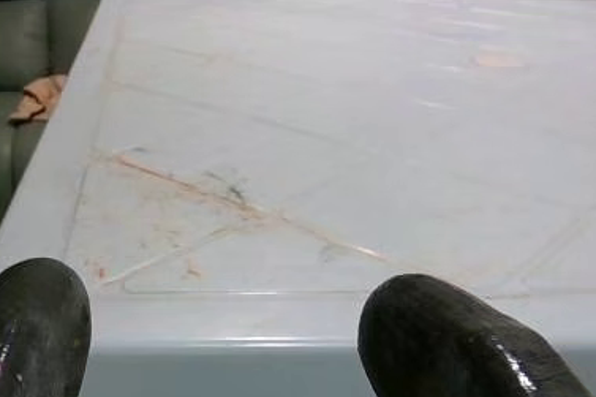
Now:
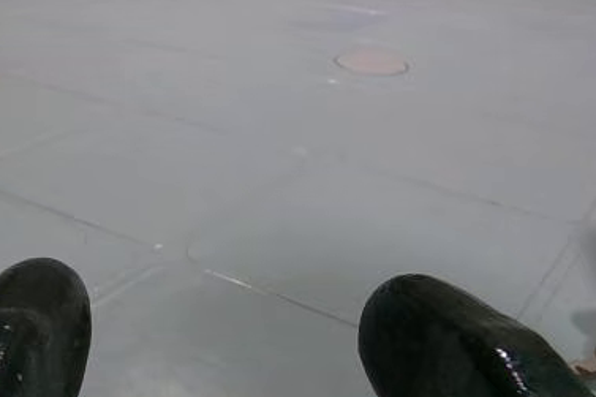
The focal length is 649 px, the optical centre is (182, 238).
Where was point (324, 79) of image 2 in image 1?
[463, 71]
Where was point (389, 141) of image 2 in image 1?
[518, 108]
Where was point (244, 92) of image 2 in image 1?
[406, 77]
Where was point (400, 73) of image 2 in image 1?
[521, 69]
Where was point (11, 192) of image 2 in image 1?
[277, 124]
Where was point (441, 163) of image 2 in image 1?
[557, 121]
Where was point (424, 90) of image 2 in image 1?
[541, 80]
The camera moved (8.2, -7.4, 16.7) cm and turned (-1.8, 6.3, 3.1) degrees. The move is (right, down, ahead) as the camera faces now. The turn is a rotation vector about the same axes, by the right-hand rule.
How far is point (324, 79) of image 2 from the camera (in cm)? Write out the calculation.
In image 1: (463, 71)
Lens distortion: small
With the camera's turn undone = (463, 71) rotated by (1.8, -6.3, -3.1) degrees = (374, 43)
Disparity in x = 374 - 324 = 50 px
Pixels from centre = 374 - 182 = 192 px
Depth = (focal length × move right - pixels from centre × move ahead) / disparity = (649 × 8.2 - 192 × 16.7) / 50 = (5321.8 - 3206.4) / 50 = 2115.4 / 50 = 42.3 cm
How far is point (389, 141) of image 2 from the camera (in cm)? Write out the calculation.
In image 1: (518, 108)
Lens distortion: small
With the camera's turn undone = (518, 108) rotated by (1.8, -6.3, -3.1) degrees = (426, 78)
Disparity in y = 78 - 141 = -63 px
Pixels from centre = 78 - 238 = -160 px
Depth = (focal length × move down - pixels from centre × move ahead) / disparity = (649 × (-7.4) - (-160) × 16.7) / (-63) = (-4802.6 - (-2672)) / (-63) = -2130.6 / (-63) = 33.8 cm
